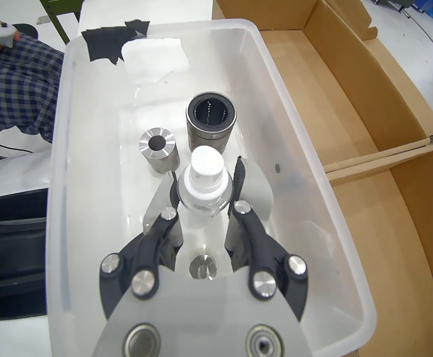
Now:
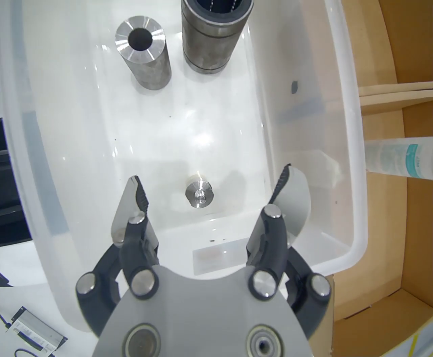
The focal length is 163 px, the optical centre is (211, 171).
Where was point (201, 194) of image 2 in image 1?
[205, 269]
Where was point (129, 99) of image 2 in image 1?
[144, 183]
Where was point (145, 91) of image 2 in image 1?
[158, 175]
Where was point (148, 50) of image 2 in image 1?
[163, 149]
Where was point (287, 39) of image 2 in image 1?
[266, 134]
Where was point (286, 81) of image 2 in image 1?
[270, 164]
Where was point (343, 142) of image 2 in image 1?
[325, 213]
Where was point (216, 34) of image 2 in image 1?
[212, 138]
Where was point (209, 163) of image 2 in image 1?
[213, 237]
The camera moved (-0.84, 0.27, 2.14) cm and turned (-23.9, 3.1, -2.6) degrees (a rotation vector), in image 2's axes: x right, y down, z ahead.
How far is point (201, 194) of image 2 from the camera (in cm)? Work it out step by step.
Match in image 1: (205, 269)
Lens distortion: small
With the camera's turn undone = (205, 269) rotated by (23.9, -3.1, 2.6) degrees = (195, 191)
Disparity in x = 195 - 201 = -6 px, too small to triangulate
Depth ≈ 17.2 cm
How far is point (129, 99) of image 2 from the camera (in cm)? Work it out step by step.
Match in image 1: (144, 183)
Lens distortion: small
With the camera's turn undone = (144, 183) rotated by (23.9, -3.1, 2.6) degrees = (130, 108)
Disparity in y = 108 - 99 = 9 px, too small to triangulate
Depth ≈ 16.5 cm
